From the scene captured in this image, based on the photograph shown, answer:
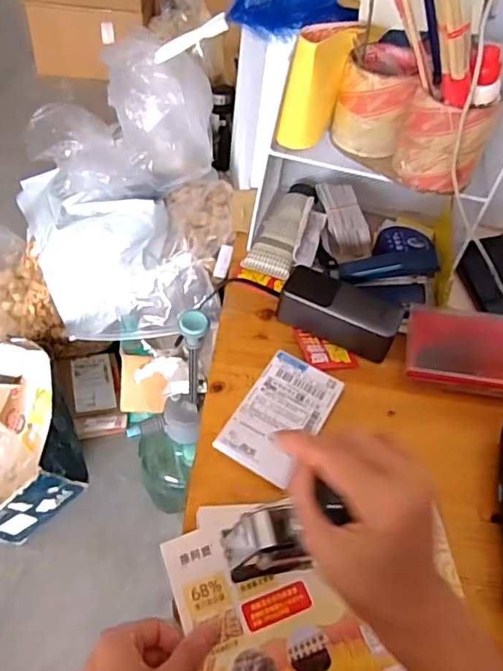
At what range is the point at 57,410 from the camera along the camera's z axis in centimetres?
87.7

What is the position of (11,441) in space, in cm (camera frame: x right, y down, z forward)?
(-42.9, 18.8, 98.9)

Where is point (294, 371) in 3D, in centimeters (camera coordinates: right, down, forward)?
(4.4, 3.5, 58.5)

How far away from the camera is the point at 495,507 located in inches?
20.54

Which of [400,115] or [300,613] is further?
[400,115]

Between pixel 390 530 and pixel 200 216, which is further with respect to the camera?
pixel 200 216

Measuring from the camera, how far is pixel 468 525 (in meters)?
0.517

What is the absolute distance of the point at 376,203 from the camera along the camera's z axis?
0.811 m

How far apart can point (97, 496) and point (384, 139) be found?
793mm

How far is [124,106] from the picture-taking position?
0.947 meters

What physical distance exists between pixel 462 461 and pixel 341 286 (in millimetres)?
228

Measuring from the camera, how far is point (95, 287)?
97.7cm

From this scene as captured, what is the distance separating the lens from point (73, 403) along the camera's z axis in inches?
39.86

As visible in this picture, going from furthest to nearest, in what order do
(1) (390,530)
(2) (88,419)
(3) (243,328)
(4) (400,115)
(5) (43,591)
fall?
1. (2) (88,419)
2. (5) (43,591)
3. (3) (243,328)
4. (4) (400,115)
5. (1) (390,530)

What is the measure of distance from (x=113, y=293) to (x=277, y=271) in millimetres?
399

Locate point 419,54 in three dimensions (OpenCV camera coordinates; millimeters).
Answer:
(151, -254, 497)

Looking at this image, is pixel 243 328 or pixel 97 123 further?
pixel 97 123

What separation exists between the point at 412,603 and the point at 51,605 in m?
0.763

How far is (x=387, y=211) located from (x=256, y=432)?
430 millimetres

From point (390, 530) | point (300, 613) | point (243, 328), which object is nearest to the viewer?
point (390, 530)

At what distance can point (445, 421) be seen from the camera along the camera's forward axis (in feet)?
1.853

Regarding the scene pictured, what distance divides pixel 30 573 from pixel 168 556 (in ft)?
1.913

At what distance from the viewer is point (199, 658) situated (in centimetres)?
42.0
